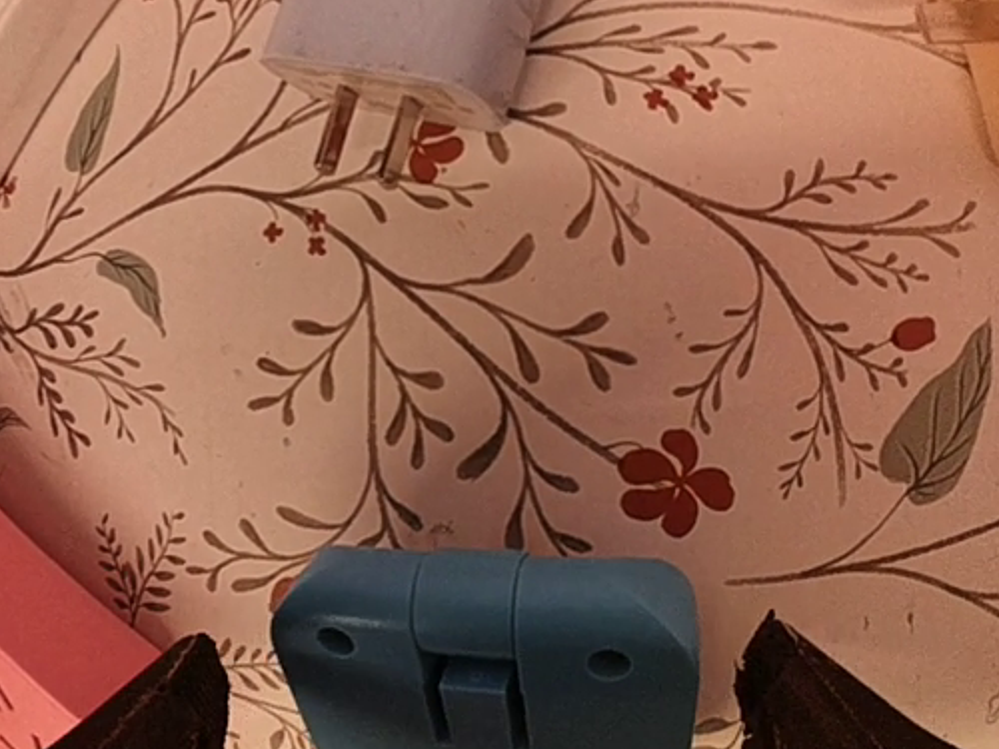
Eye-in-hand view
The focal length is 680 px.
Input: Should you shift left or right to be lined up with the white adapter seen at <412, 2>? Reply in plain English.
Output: Left for the white adapter seen at <412, 2>.
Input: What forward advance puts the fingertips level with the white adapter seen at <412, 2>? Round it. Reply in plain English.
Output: Something like 5cm.
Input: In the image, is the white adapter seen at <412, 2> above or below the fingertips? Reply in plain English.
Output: The white adapter seen at <412, 2> appears above the fingertips in the image.
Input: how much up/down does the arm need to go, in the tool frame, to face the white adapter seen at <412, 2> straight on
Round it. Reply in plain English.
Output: Jog 9cm up.
